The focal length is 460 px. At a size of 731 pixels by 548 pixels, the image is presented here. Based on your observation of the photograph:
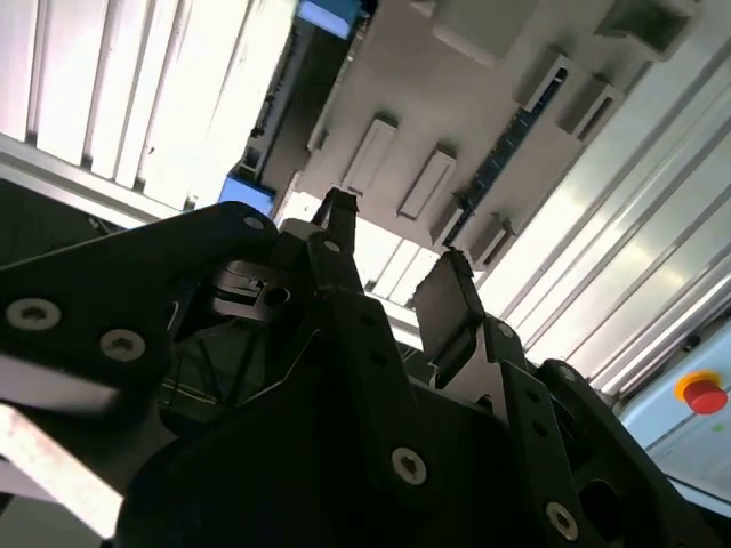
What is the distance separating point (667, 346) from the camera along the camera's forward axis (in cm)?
41.1

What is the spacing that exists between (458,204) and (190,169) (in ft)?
0.66

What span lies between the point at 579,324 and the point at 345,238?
1.148ft

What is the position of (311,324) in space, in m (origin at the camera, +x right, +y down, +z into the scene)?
(-0.011, 0.011, 0.095)

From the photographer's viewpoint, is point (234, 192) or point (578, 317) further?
point (578, 317)

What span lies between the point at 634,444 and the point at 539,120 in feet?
0.84

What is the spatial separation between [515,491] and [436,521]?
0.049ft

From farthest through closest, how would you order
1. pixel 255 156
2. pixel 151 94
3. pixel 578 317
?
pixel 578 317 → pixel 151 94 → pixel 255 156

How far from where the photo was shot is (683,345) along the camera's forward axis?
40.3 centimetres

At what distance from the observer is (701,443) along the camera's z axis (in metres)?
0.44

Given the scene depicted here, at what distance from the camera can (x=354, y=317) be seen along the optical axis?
0.286 ft

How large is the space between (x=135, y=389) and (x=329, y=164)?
0.28m

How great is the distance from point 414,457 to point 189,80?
314 mm

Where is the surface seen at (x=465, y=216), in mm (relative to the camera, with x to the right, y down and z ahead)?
(71, -39, 317)

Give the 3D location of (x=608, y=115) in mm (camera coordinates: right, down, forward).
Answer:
(153, -98, 281)

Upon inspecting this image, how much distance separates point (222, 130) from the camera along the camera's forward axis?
12.76 inches

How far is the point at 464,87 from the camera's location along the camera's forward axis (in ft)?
0.97

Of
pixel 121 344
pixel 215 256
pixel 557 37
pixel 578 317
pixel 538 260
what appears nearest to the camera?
pixel 121 344

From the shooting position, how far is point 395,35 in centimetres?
27.9

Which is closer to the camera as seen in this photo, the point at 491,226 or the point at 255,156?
the point at 255,156

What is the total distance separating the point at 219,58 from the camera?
0.979 feet

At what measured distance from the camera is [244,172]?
17.7 cm

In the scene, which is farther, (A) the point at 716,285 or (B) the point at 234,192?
(A) the point at 716,285
